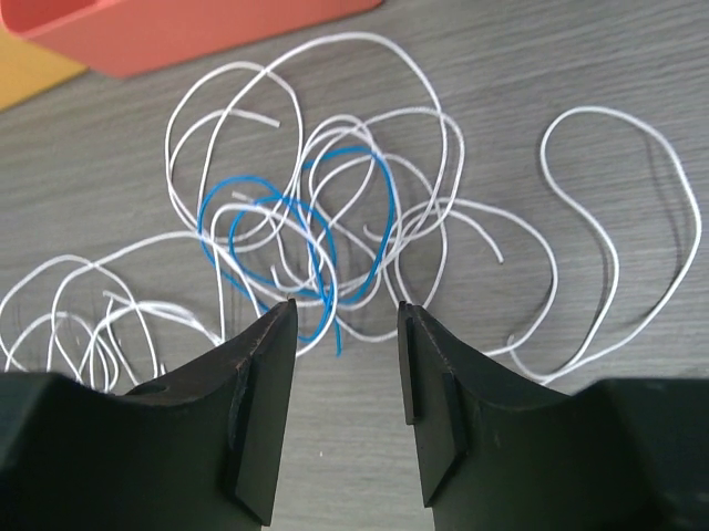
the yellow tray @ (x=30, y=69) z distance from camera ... 24.9cm.
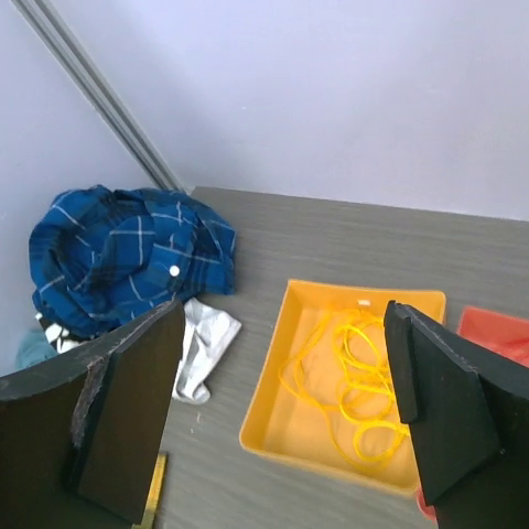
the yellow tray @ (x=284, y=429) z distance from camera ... 48.5cm.
